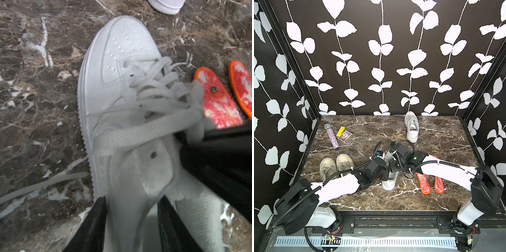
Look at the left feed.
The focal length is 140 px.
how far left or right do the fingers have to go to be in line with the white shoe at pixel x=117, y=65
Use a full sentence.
To be in line with the white shoe at pixel x=117, y=65, the fingertips should slide 1.2 cm to the left.
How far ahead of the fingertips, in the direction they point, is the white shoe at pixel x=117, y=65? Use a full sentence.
The approach depth from the fingertips to the white shoe at pixel x=117, y=65 is about 9.0 cm.
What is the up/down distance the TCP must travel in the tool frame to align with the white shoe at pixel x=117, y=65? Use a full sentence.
For the arm to point straight at the white shoe at pixel x=117, y=65, its up/down shift in the gripper's own frame is 7.1 cm up.
